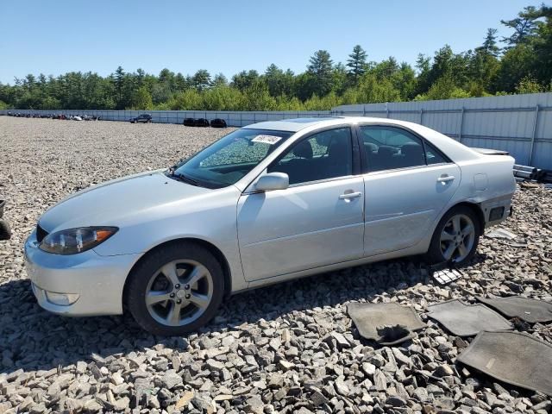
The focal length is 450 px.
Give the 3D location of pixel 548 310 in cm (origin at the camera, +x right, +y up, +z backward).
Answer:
(235, -90, -387)

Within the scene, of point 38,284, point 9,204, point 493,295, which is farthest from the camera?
point 9,204

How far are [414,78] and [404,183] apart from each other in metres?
74.5

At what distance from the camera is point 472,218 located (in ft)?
15.6

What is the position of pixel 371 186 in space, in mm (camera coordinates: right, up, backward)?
(874, 186, -4109)

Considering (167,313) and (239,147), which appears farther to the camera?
(239,147)

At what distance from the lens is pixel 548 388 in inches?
111

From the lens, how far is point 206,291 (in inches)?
139

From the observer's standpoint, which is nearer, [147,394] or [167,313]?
[147,394]

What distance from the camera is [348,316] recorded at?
3838 mm

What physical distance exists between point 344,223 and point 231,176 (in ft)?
3.54

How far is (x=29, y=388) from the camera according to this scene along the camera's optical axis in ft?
9.52

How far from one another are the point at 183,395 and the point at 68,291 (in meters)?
1.12

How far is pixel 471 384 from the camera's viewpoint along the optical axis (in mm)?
2912

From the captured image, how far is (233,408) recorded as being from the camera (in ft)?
8.89

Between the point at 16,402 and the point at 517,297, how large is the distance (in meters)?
4.10

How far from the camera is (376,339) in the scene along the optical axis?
3.41 metres

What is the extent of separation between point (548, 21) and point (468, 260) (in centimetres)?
4855

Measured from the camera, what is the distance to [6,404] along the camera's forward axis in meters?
2.72

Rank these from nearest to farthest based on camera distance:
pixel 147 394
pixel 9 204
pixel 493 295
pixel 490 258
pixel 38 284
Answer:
pixel 147 394, pixel 38 284, pixel 493 295, pixel 490 258, pixel 9 204

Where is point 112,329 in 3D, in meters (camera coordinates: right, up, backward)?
(-1.33, -0.99, -3.64)

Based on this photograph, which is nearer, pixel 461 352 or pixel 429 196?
pixel 461 352

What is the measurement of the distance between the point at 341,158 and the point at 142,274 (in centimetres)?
204
